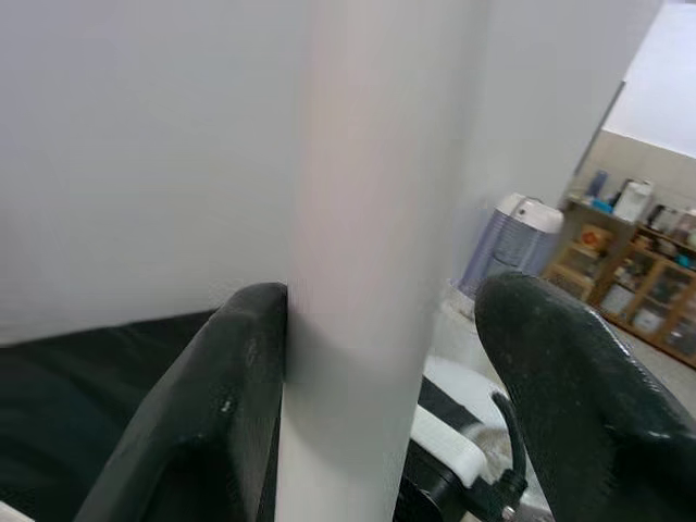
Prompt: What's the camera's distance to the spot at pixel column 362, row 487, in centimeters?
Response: 9.4 centimeters

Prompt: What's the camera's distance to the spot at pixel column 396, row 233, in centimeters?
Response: 7.9 centimeters

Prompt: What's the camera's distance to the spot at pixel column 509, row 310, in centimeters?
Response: 8.7 centimeters

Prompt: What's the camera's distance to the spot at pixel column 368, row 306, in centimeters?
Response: 8.2 centimeters

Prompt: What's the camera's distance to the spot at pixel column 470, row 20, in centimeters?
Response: 7.3 centimeters

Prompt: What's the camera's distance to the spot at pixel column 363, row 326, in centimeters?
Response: 8.3 centimeters

